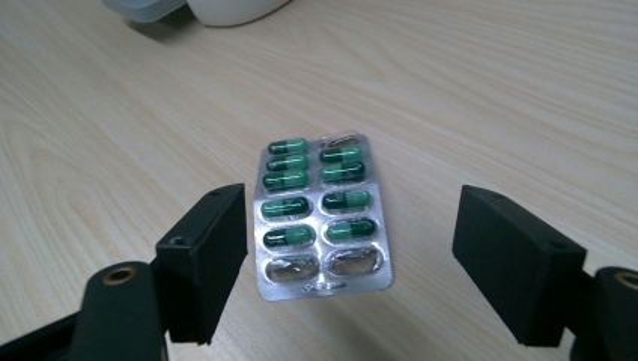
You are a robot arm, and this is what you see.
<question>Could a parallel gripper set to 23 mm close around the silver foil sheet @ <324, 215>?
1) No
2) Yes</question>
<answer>1</answer>
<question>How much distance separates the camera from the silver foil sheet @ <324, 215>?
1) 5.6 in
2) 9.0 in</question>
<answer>1</answer>
